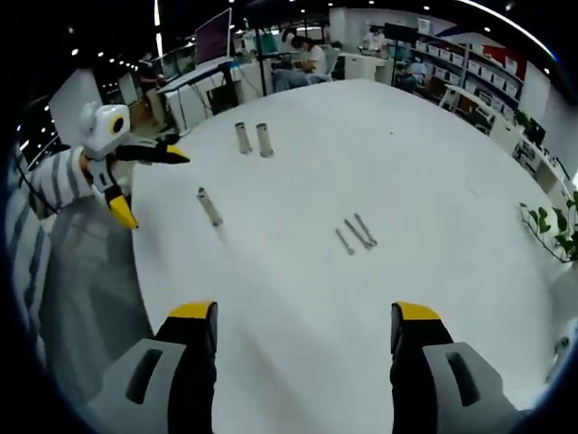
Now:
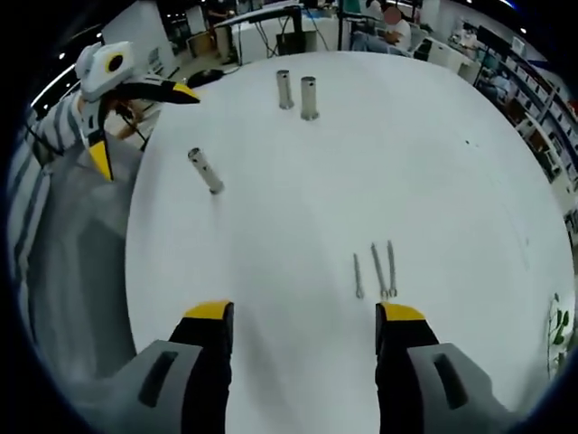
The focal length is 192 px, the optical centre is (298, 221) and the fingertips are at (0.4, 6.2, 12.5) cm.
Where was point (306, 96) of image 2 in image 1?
[262, 139]
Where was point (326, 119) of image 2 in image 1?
[280, 153]
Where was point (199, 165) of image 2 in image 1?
[205, 201]
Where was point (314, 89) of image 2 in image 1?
[267, 132]
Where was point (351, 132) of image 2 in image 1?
[302, 157]
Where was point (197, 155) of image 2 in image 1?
[203, 193]
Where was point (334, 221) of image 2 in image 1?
[313, 214]
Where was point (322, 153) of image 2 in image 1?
[286, 176]
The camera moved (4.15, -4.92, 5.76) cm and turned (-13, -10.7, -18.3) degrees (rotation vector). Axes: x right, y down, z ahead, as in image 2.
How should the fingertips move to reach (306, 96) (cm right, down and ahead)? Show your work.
Same point in image 1: (262, 139)
Lens distortion: too large to triangulate
Estimated depth: about 21.4 cm
Right of the camera: about 1.1 cm
Down from the camera: about -16.4 cm
From the fingertips = (right, down, depth) - fingertips = (1.1, -16.4, 21.4) - (0.4, 6.2, 12.5) = (0.7, -22.6, 8.9) cm
Between the fingers? no
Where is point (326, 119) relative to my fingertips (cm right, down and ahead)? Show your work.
Same point in image 1: (280, 153)
Lens distortion: too large to triangulate
Estimated depth: about 24.7 cm
Right of the camera: about 4.0 cm
Down from the camera: about -14.6 cm
From the fingertips = (right, down, depth) - fingertips = (4.0, -14.6, 24.7) - (0.4, 6.2, 12.5) = (3.6, -20.8, 12.2) cm
Between the fingers? no
